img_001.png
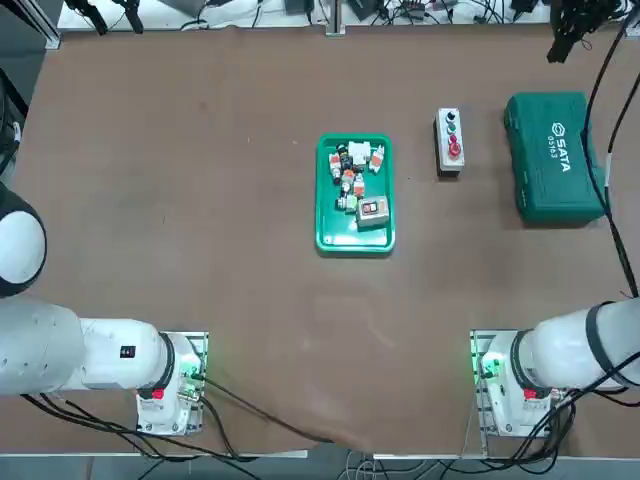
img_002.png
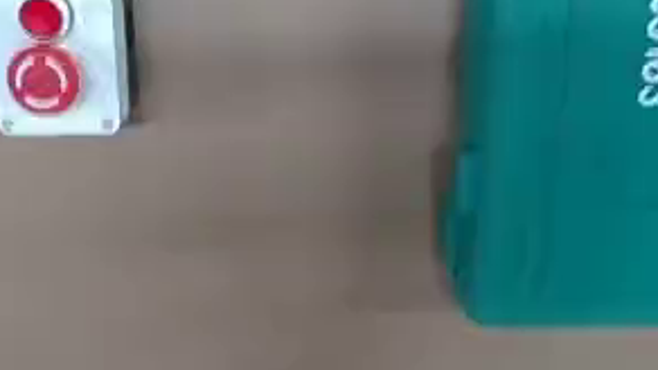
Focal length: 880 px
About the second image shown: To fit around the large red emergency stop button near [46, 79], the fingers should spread four centimetres.
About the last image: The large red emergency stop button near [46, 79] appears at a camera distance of forty-seven centimetres.
